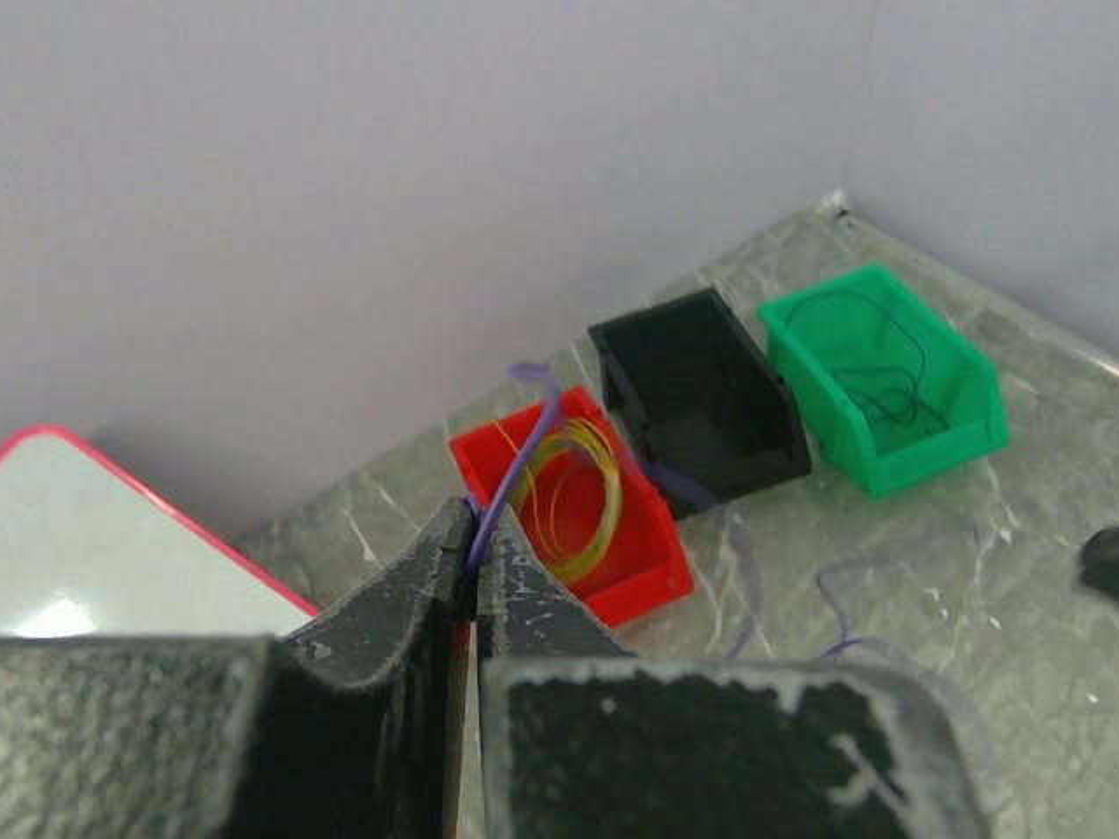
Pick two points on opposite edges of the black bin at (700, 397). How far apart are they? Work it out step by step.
Actual span ~ 12.7 cm
Opposite edges: (625, 425), (779, 374)
Span in the image = sqrt((779 - 625)**2 + (425 - 374)**2) = 162 px
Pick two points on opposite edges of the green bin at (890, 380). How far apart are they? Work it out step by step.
Actual span ~ 18.4 cm
Opposite edges: (845, 275), (929, 476)
Span in the image = sqrt((929 - 845)**2 + (476 - 275)**2) = 218 px
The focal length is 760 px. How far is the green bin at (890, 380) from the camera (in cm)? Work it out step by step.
Distance from the camera = focal length * actual span / span in the image = 760 * 18.4 / 218 = 64.1 cm
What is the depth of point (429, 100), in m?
0.53
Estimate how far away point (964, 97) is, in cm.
68.0
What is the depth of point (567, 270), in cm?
70.6
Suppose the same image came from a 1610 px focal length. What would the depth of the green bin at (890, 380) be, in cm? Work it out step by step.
Distance from the camera = focal length * actual span / span in the image = 1610 * 18.4 / 218 = 135.9 cm
